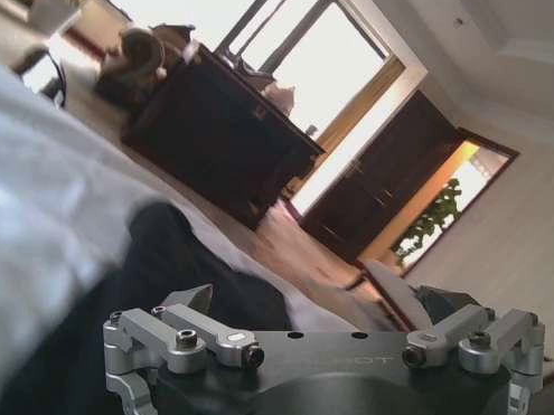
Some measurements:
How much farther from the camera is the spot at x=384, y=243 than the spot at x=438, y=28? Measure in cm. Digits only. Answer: 106
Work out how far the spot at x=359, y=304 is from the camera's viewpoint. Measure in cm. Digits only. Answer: 383
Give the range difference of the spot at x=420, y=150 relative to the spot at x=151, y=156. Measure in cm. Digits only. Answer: 198
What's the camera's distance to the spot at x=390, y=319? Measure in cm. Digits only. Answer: 408
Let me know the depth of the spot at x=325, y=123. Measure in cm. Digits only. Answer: 534
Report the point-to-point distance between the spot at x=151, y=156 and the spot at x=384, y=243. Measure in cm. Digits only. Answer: 321
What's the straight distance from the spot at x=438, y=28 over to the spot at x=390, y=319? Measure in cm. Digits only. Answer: 286
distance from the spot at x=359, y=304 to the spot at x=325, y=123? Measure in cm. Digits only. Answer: 242
